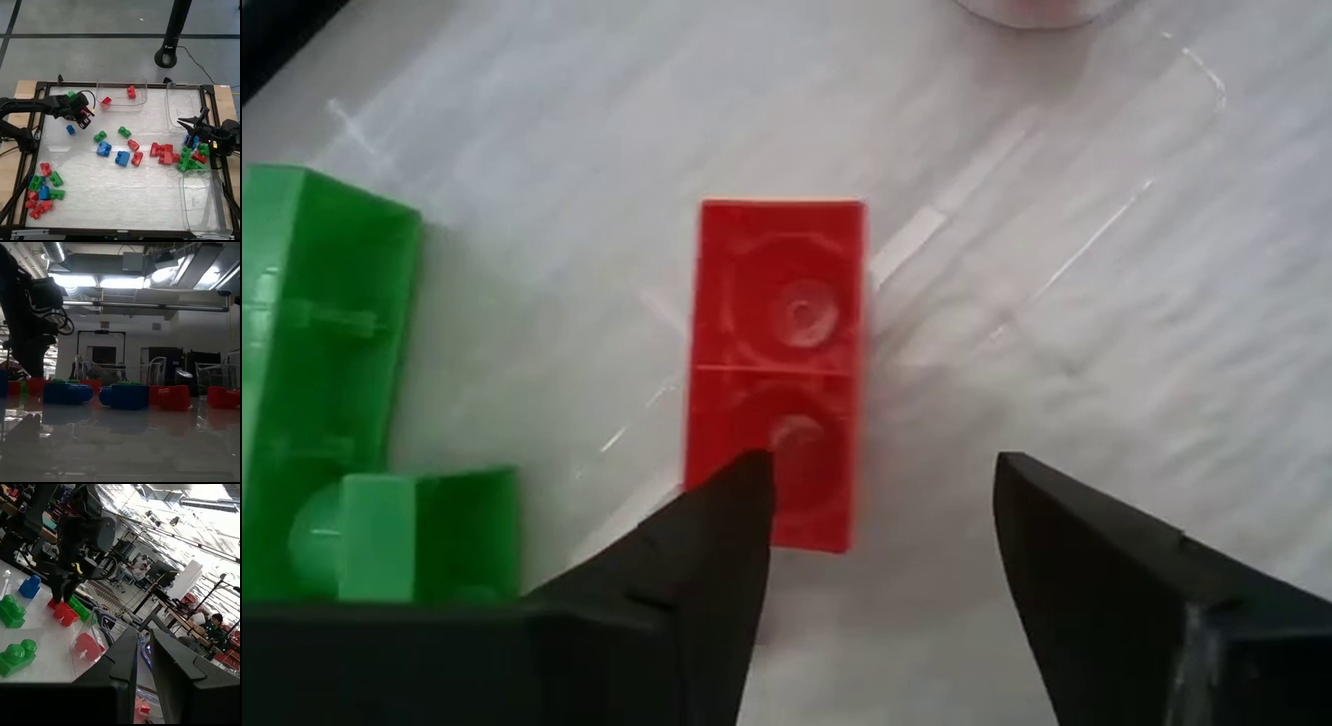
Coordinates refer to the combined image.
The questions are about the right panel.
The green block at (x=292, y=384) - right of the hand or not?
No.
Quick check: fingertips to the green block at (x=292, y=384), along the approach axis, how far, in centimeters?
3.9 centimeters.
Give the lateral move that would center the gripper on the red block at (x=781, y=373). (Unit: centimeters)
Left 1.4 centimeters.
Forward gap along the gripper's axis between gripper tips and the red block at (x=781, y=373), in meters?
0.006 meters.
